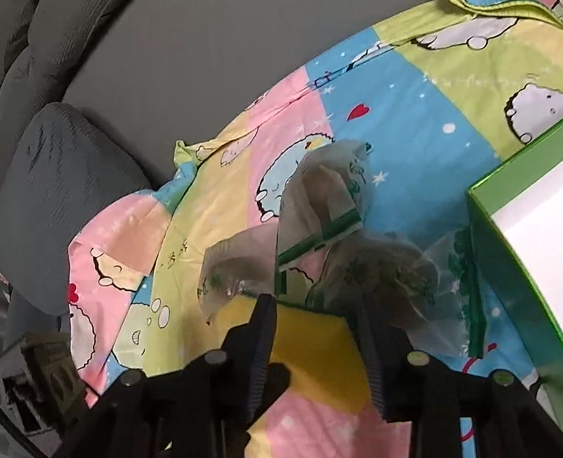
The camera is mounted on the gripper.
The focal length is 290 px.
What is the true 3D distance from the surface at (150, 109) to the surface at (255, 96)? I need it in inches.
The surface at (150, 109) and the surface at (255, 96) are 7.9 inches apart.

Locate any plastic bags with one point.
(316, 224)

I need the actual distance from the surface at (461, 234) to the surface at (441, 267), not the on-screen one. I need it in inches.
The straight-line distance between the surface at (461, 234) and the surface at (441, 267) is 0.7 inches.

Compare the surface at (227, 219) with the cartoon sheet located at (411, 110): which one is closer to the camera?
Of the cartoon sheet located at (411, 110) and the surface at (227, 219), the one nearer the lens is the cartoon sheet located at (411, 110).

